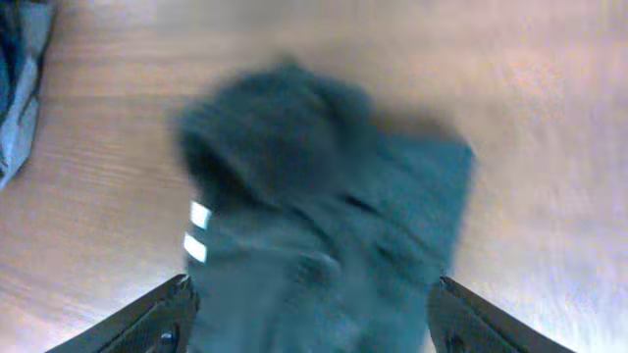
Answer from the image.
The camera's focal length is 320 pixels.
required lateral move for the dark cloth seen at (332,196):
right
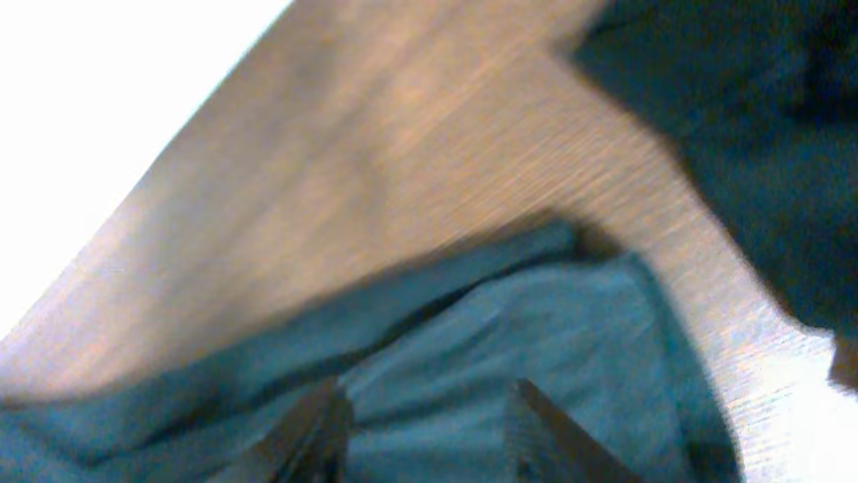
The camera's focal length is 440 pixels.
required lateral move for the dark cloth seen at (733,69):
right
